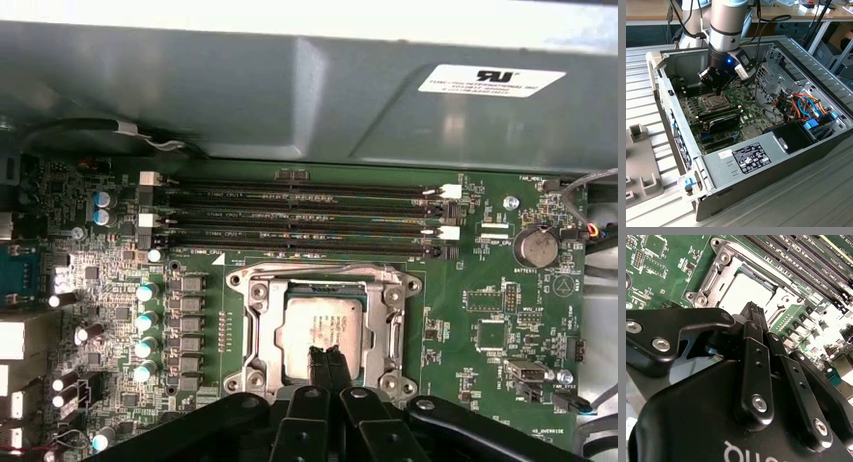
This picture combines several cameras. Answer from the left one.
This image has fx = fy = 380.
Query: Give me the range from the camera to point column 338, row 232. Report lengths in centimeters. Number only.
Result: 20.4
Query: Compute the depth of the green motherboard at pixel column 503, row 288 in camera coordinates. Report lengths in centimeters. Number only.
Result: 21.0
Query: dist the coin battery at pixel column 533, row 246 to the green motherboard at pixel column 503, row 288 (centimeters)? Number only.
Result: 2.8
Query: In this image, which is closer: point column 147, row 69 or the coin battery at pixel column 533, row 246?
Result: point column 147, row 69
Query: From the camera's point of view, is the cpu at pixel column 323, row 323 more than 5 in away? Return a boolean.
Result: true
